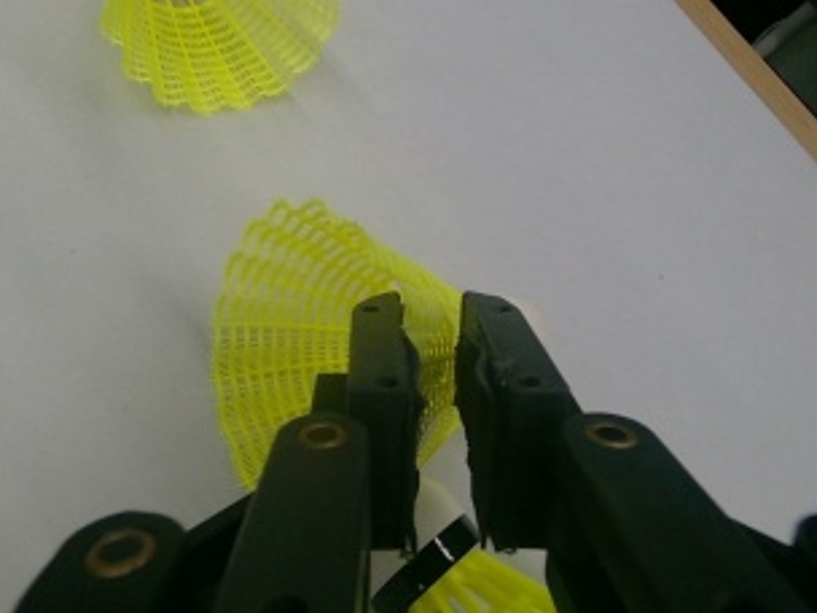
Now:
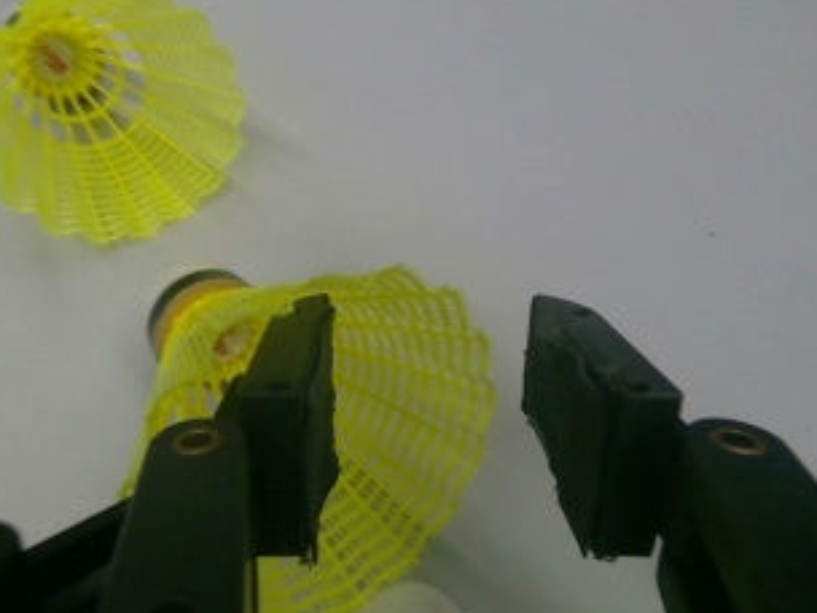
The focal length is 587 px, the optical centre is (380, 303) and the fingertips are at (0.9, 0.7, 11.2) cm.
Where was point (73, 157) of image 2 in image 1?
[148, 11]
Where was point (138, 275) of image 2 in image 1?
[188, 148]
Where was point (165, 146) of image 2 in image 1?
[235, 35]
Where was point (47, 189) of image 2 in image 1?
[127, 30]
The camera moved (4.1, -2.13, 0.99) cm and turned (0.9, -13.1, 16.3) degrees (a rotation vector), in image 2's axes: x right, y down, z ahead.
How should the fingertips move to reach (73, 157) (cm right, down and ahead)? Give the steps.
Same point in image 1: (148, 11)
Lens distortion: small
With the camera's turn undone = (148, 11) rotated by (-0.9, 13.1, -16.3) degrees = (228, 95)
Parallax in x = 228 − 73 = 155 px
Pixels from centre = 228 − 380 = -152 px
Depth = (focal length × move right − pixels from centre × move ahead) / parallax = (587 × 4.1 − (-152) × 0.99) / 155 = (2406.7 − (-150.48)) / 155 = 2557.18 / 155 = 16.5 cm
Right of the camera = (x − centre x) × depth / focal length = (73 − 380) × 16.5 / 587 = -8.6 cm
Down from the camera = (y − centre y) × depth / focal length = (157 − 303) × 16.5 / 587 = -4.1 cm
Offset = (right, down, depth) − fingertips = (-8.6, -4.1, 16.5) − (0.9, 0.7, 11.2) = (-9.5, -4.8, 5.3) cm
Between the fingers? no
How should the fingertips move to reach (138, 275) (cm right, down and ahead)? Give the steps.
Same point in image 1: (188, 148)
Lens distortion: small
With the camera's turn undone = (188, 148) rotated by (-0.9, 13.1, -16.3) degrees = (295, 204)
Parallax in x = 295 − 138 = 157 px
Pixels from centre = 295 − 380 = -85 px
Depth = (focal length × move right − pixels from centre × move ahead) / parallax = (587 × 4.1 − (-85) × 0.99) / 157 = (2406.7 − (-84.15)) / 157 = 2490.85 / 157 = 15.9 cm
Right of the camera = (x − centre x) × depth / focal length = (138 − 380) × 15.9 / 587 = -6.6 cm
Down from the camera = (y − centre y) × depth / focal length = (275 − 303) × 15.9 / 587 = -0.8 cm
Offset = (right, down, depth) − fingertips = (-6.6, -0.8, 15.9) − (0.9, 0.7, 11.2) = (-7.5, -1.5, 4.7) cm
Between the fingers? no
